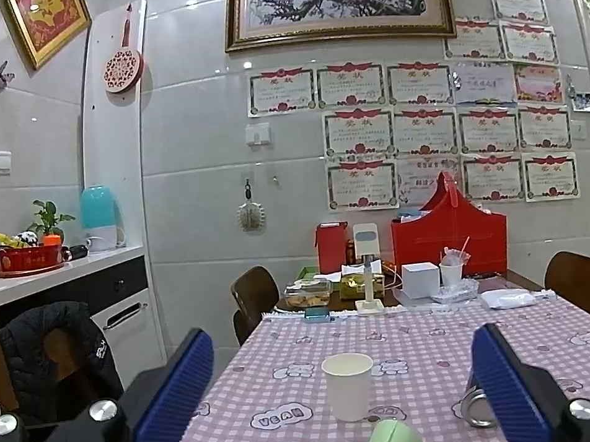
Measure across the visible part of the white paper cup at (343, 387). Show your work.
True size ≈ 6.4 cm
Edge pixels: (326, 387), (372, 387)
Size in pixels = 372 - 326 = 46 px
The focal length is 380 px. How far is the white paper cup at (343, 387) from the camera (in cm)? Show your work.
Distance from the camera = focal length * true size / size in pixels = 380 * 6.4 / 46 = 52.9 cm
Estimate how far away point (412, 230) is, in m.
1.30
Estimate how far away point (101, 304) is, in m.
1.20
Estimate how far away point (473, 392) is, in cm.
45.4
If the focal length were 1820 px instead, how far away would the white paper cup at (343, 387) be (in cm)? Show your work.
Distance from the camera = focal length * true size / size in pixels = 1820 * 6.4 / 46 = 253.2 cm
